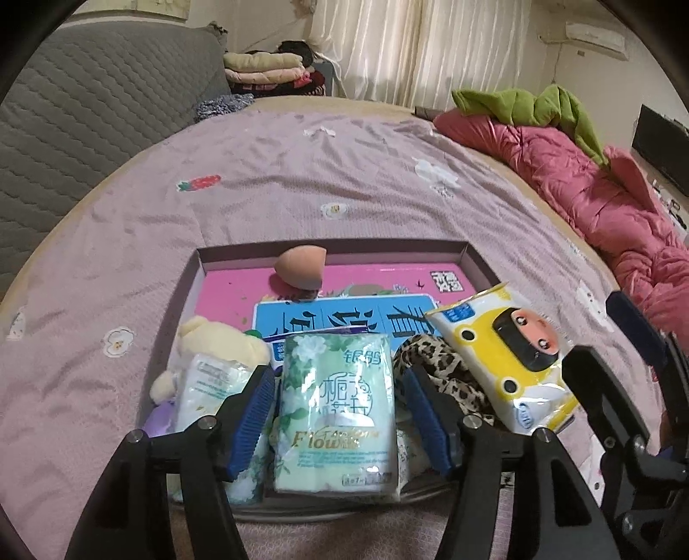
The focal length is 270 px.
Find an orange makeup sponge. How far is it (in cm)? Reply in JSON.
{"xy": [299, 269], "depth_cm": 22.3}
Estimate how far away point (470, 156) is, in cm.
56.3
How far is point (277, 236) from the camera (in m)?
0.29
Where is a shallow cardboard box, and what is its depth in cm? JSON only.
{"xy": [467, 252], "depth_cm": 27.9}
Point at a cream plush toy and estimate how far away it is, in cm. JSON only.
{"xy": [215, 345], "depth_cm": 15.2}
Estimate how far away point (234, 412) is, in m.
0.08
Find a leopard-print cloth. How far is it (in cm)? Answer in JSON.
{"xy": [439, 375], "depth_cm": 12.5}
